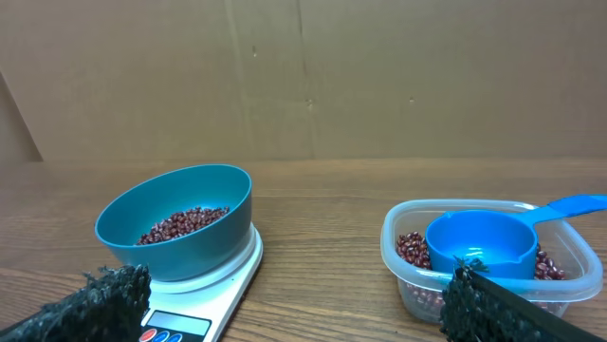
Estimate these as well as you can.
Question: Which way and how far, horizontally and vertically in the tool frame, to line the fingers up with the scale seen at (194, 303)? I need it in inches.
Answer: left 4.2 inches and down 7.0 inches

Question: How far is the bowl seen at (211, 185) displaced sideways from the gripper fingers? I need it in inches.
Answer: left 4.9 inches

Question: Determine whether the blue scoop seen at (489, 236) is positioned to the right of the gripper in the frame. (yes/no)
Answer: yes

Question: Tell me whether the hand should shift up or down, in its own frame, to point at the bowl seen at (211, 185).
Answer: down

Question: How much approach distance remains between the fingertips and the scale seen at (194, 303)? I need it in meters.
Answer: 0.151 meters

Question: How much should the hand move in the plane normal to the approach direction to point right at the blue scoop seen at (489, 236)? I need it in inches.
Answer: right 7.3 inches and down 4.5 inches

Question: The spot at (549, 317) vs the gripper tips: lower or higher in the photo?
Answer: lower

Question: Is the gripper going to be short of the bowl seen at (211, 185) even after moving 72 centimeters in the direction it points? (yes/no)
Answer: no

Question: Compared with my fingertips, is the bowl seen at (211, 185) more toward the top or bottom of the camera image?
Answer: top

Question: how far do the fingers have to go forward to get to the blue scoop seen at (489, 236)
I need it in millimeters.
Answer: 176 millimeters

